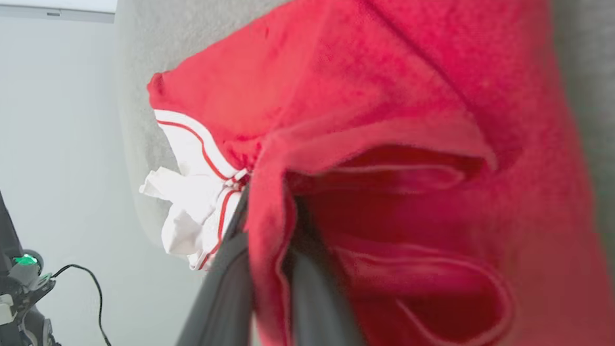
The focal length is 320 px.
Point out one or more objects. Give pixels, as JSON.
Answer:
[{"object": "red fabric", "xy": [408, 104]}]

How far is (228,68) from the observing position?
20.4 centimetres

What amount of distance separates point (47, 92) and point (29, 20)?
227 millimetres

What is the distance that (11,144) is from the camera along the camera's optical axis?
0.722 metres

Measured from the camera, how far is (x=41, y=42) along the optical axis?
84.5 cm

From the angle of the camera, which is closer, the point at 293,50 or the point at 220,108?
the point at 293,50

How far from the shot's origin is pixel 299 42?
0.155 m

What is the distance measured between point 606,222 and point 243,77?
0.173 m

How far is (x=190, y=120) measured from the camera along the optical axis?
9.85 inches

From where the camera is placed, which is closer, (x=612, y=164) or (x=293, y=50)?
(x=612, y=164)

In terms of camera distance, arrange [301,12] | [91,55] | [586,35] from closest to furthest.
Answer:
[586,35], [301,12], [91,55]

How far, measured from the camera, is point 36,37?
0.838 metres

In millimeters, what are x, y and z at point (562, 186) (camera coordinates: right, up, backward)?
(70, -4, -95)

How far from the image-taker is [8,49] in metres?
0.798

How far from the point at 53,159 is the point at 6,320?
0.646m

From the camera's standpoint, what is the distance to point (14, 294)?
0.287 metres

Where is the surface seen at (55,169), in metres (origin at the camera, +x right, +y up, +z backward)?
(-0.664, 0.011, -0.767)

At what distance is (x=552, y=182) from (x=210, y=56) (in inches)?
7.86
